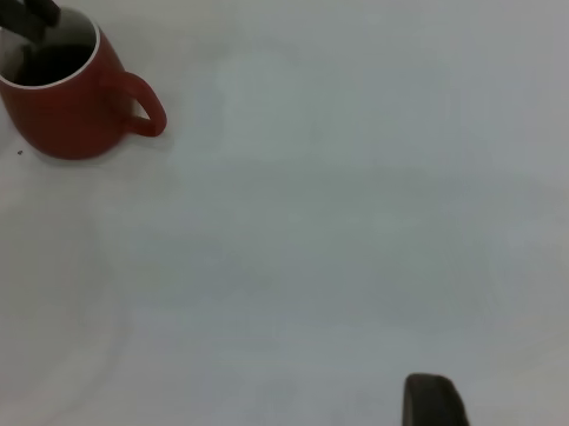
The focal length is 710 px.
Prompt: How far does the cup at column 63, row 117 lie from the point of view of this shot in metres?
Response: 0.531 m

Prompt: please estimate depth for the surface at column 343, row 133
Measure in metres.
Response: 0.583 m

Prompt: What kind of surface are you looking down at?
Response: I'm looking down at a smooth, pale grey-white surface, like a tabletop.

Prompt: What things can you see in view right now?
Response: I can see a red mug with a handle, and dark parts that look like my gripper's fingers at the edges.

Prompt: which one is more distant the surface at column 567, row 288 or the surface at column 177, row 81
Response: the surface at column 177, row 81

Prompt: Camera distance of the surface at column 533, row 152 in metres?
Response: 0.564 m

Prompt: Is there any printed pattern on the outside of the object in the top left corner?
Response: No, it's plain

